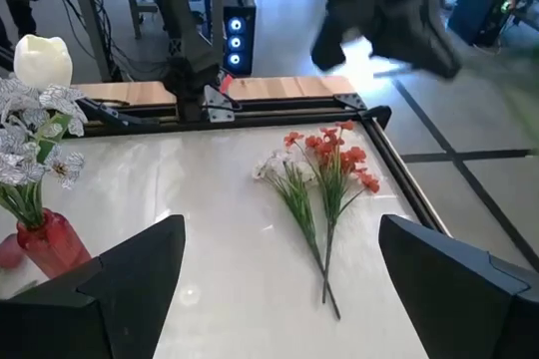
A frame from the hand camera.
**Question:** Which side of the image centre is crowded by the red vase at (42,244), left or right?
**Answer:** left

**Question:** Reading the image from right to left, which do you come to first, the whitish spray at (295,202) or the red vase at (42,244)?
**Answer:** the whitish spray

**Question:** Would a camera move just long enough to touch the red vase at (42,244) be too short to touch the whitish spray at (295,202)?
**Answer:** yes

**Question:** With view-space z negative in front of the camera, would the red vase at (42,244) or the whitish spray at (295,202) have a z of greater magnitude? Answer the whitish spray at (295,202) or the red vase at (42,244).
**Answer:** the whitish spray

